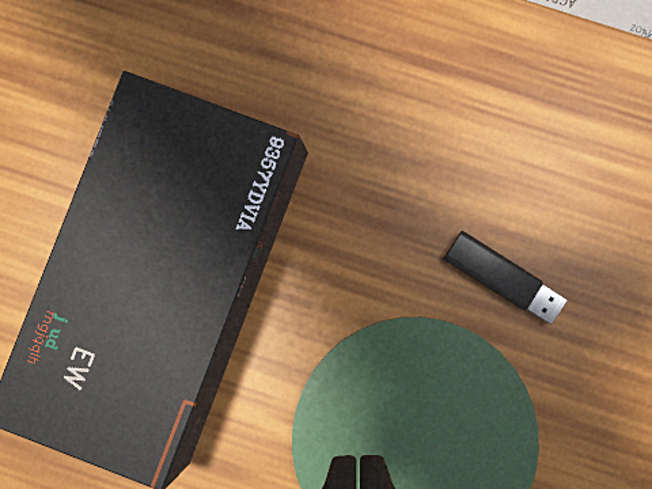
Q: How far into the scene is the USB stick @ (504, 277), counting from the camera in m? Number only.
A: 0.246
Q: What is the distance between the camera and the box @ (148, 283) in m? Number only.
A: 0.228
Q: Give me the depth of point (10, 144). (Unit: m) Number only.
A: 0.271
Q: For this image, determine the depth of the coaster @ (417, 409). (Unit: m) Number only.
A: 0.249
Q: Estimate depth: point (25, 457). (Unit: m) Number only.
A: 0.264
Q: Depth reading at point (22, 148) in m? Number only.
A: 0.270
